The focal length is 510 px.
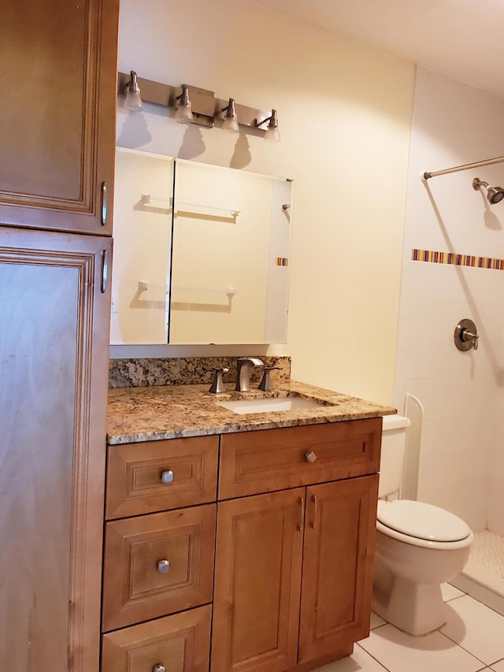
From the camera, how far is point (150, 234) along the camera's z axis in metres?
1.80

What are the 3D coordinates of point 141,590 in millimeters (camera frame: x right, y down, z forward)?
(-284, 654, 1315)

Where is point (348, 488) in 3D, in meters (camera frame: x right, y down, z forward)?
(0.31, 0.49, 1.66)

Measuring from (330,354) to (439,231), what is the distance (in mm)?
891

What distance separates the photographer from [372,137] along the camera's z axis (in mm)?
2297

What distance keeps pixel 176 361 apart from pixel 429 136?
1.66m

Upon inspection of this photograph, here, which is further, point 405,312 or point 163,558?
point 405,312

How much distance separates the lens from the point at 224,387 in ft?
6.22

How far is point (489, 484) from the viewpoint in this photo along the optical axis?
287 centimetres

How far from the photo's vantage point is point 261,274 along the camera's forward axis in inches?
80.6

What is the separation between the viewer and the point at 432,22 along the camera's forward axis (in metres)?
2.03

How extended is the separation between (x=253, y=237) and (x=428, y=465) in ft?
4.95

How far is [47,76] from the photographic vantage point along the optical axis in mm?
1144

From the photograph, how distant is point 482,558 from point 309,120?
2.22 m

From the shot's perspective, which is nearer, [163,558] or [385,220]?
[163,558]

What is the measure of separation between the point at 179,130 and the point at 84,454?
1.22 meters

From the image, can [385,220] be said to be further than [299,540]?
Yes

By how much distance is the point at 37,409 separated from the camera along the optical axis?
1195 millimetres

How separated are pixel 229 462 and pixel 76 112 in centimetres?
96

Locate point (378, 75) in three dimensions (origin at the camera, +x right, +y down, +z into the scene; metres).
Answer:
(0.57, -1.17, 2.29)

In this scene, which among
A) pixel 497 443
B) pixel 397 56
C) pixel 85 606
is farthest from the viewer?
pixel 497 443

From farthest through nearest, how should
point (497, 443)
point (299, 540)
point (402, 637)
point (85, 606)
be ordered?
point (497, 443) > point (402, 637) > point (299, 540) > point (85, 606)

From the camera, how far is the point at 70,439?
123 cm
